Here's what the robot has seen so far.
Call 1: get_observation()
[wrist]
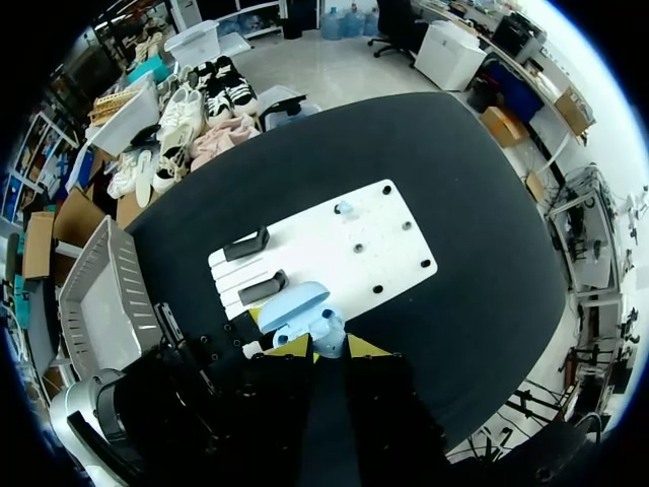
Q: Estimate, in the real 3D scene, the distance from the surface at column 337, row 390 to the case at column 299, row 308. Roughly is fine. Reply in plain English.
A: A string stretched from the surface at column 337, row 390 to the case at column 299, row 308 would measure 21 cm.
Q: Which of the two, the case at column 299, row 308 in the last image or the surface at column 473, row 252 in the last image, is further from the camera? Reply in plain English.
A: Between the case at column 299, row 308 in the last image and the surface at column 473, row 252 in the last image, the one lying at greater depth is the surface at column 473, row 252 in the last image.
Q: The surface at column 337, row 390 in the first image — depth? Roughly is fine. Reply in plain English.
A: The distance from the camera to the surface at column 337, row 390 in the first image is 26 cm.
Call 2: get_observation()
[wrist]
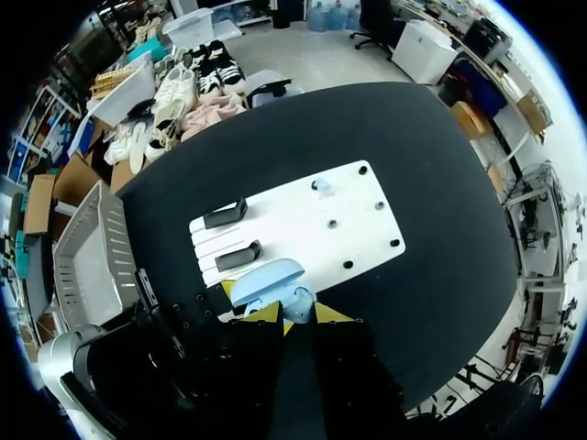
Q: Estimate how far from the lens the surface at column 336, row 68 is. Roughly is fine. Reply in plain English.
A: The distance from the camera to the surface at column 336, row 68 is 132 cm.
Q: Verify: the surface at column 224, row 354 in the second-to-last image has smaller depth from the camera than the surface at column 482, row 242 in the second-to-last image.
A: yep
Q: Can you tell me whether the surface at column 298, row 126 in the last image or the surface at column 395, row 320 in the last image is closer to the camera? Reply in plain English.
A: Measured from the camera, the closer of the surface at column 298, row 126 in the last image and the surface at column 395, row 320 in the last image is the surface at column 395, row 320 in the last image.
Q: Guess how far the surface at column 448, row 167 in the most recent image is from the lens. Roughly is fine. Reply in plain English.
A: The surface at column 448, row 167 in the most recent image lies at roughly 30 cm from the camera.
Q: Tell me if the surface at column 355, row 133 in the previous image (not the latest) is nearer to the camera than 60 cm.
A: yep
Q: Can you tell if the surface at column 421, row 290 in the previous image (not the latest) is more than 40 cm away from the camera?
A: nope
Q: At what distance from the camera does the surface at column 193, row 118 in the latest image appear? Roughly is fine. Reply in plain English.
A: From the lens, the surface at column 193, row 118 in the latest image is about 52 cm away.
